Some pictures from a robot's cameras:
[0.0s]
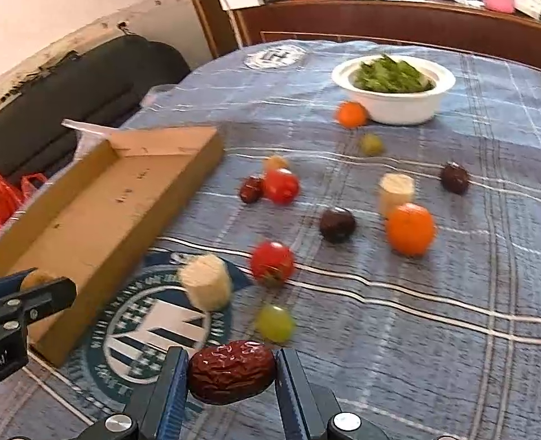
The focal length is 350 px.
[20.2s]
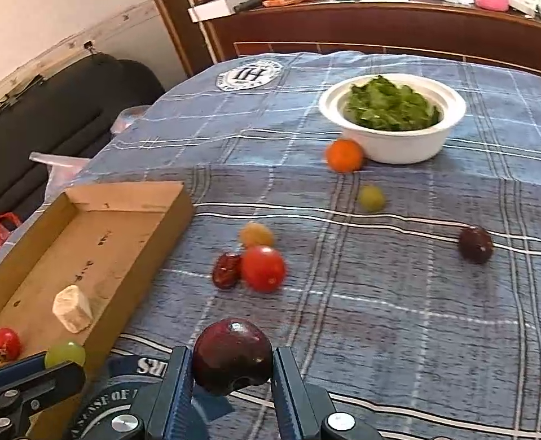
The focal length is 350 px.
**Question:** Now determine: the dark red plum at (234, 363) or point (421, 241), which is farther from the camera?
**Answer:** point (421, 241)

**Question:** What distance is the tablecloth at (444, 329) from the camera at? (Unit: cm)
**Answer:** 19.5 cm

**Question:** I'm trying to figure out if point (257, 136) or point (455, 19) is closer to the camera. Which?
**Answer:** point (257, 136)

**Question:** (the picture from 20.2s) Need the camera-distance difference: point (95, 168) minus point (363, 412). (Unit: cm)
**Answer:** 31.5 cm

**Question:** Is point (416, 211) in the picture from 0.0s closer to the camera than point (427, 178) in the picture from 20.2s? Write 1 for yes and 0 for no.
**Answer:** 1

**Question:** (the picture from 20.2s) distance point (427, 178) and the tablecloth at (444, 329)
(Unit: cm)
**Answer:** 15.2 cm

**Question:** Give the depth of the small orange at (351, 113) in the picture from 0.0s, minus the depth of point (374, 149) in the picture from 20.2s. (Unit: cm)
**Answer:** 6.5 cm

